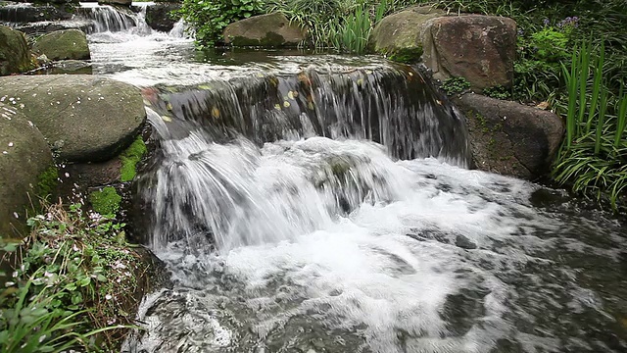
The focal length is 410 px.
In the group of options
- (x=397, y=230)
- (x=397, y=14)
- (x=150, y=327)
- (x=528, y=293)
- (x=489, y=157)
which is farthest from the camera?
(x=397, y=14)

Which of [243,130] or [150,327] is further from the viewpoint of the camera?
[243,130]

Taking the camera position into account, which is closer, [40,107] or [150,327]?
[150,327]

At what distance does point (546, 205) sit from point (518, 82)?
5.97 feet

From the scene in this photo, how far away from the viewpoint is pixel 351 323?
229 cm

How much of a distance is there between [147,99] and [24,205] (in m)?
1.55

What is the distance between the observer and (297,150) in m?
3.92

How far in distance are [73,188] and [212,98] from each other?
152cm

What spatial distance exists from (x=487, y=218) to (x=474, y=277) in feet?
3.36

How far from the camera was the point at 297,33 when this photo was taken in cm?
725

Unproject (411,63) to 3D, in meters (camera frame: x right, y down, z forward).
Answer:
(1.32, -1.52, 5.55)

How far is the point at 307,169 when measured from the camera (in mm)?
3537

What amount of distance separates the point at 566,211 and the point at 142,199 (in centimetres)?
362

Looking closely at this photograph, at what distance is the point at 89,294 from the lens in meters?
1.84

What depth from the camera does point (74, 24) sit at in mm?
8828

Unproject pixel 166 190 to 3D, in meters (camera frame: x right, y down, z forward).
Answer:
(-1.02, 0.10, 2.85)

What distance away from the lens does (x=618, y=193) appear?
3760 millimetres

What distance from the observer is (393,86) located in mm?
4781

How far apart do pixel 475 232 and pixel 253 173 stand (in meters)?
1.87

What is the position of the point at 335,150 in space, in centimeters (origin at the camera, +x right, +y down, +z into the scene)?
(22, -25, 403)

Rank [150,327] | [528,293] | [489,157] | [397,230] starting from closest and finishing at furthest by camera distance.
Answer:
1. [150,327]
2. [528,293]
3. [397,230]
4. [489,157]

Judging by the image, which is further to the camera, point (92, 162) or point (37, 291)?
point (92, 162)

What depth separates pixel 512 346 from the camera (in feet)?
7.13
